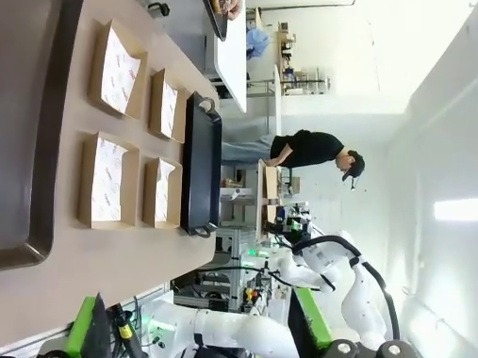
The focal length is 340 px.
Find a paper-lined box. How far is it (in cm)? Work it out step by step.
Pixel: (110, 159)
Edge pixels: (106, 229), (112, 136)
Size in pixels = √((112 − 106)² + (229 − 136)²) = 93 px
Real size ≈ 15.1 cm
Depth = focal length × real size / size in pixels = 340 × 15.1 / 93 = 55.2 cm
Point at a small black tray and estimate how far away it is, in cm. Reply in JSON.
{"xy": [201, 194], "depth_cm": 100.5}
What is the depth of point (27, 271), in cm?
37.5
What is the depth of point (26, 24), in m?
0.35
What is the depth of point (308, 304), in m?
0.12
